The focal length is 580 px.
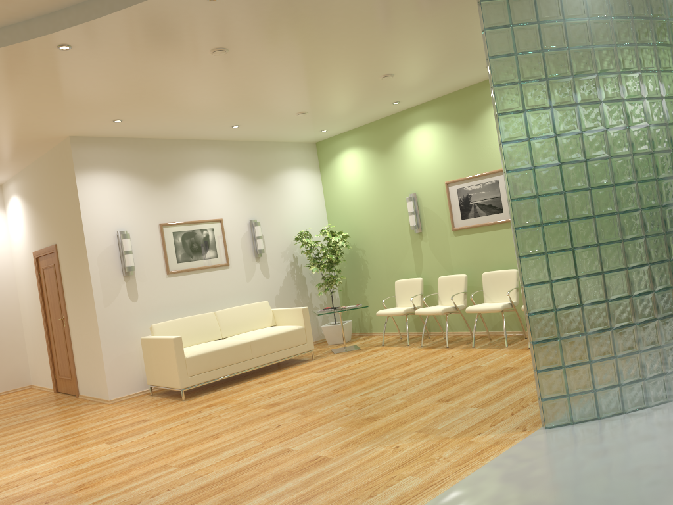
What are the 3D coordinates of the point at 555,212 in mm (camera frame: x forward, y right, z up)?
(4055, 1521, 277)

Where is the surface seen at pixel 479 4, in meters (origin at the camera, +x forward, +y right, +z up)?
(4.07, 1.00, 1.73)

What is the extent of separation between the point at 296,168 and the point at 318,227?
1052mm

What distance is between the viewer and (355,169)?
942cm

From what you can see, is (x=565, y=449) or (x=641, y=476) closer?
(x=641, y=476)

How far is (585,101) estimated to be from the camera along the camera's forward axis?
411cm

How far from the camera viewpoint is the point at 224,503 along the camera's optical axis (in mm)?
3598

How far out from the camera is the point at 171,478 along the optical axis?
4.19 metres

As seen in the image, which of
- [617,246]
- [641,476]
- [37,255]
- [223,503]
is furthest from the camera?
[37,255]

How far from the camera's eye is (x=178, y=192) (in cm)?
814

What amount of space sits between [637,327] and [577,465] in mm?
1284

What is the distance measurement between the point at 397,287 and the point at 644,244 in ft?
15.7

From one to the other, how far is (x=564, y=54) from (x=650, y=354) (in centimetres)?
222

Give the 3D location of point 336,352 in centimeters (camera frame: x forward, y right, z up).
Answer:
(835, 0, -144)

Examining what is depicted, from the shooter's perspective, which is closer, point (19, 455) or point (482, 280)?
point (19, 455)

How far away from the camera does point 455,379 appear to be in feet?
19.0

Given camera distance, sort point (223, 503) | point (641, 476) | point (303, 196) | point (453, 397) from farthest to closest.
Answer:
point (303, 196) > point (453, 397) > point (223, 503) > point (641, 476)

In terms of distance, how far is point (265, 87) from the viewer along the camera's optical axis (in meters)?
6.43

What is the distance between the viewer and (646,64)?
14.1 feet

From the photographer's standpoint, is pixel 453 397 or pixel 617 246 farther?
pixel 453 397

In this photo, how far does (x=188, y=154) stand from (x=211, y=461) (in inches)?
198

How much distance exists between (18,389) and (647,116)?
9538 millimetres

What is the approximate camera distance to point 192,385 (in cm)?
684
